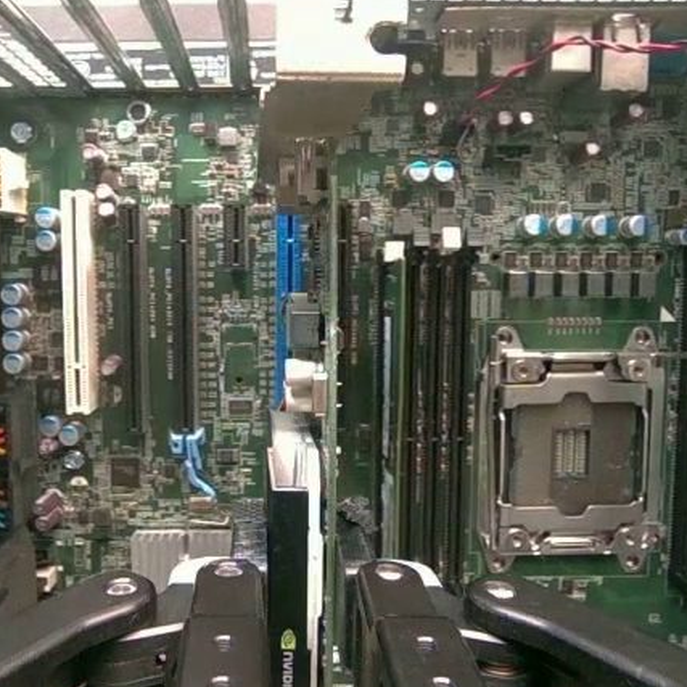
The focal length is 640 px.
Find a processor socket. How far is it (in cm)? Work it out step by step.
Position in the image: (570, 452)
Edge pixels: (571, 353), (571, 554)
Apparent size = 554 - 353 = 201 px
True size ≈ 8.3 cm
Depth = focal length * true size / apparent size = 640 * 8.3 / 201 = 26.4 cm
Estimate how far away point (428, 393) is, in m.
0.25
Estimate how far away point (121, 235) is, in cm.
24.8
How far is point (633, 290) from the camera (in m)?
0.25
